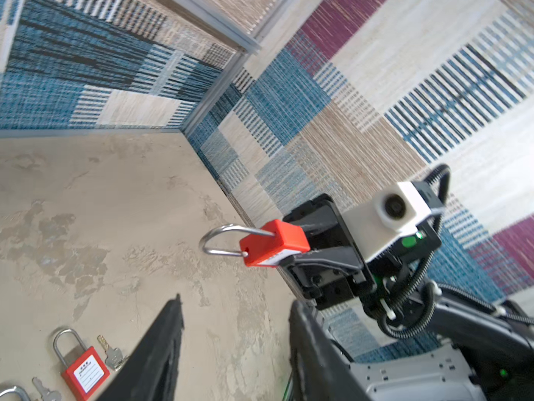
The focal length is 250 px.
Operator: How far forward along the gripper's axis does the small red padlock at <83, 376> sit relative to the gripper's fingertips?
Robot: 12.6cm
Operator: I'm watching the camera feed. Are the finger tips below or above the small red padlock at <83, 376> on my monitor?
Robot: above
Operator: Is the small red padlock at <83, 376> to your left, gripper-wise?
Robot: yep
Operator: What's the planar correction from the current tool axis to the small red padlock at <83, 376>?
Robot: left by 19.8cm and down by 29.0cm
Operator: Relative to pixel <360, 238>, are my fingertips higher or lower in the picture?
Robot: lower
